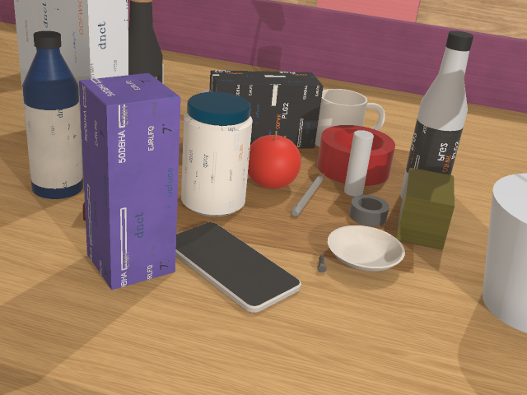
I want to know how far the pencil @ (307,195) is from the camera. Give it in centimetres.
Somewhere near 86.3 cm.
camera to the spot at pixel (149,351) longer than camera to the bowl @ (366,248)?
no
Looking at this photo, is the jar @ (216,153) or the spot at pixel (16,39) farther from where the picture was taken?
The spot at pixel (16,39) is deeper.
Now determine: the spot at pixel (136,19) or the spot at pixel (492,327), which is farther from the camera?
The spot at pixel (136,19) is the farther one.
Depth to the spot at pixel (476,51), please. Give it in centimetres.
Looks like 123.5 cm.
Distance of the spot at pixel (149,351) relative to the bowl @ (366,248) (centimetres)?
I get 30.0 cm.
